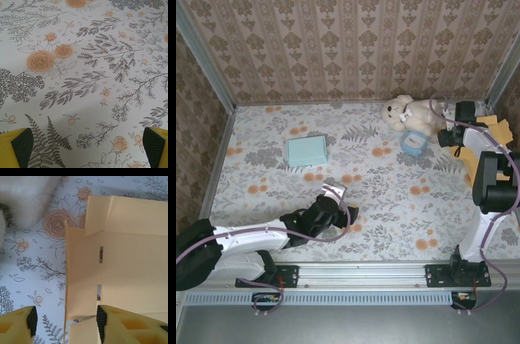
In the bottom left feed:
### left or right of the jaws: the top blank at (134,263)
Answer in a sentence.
From the hand's current position, the top blank at (134,263) is to the right.

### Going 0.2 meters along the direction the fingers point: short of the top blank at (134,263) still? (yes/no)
No.

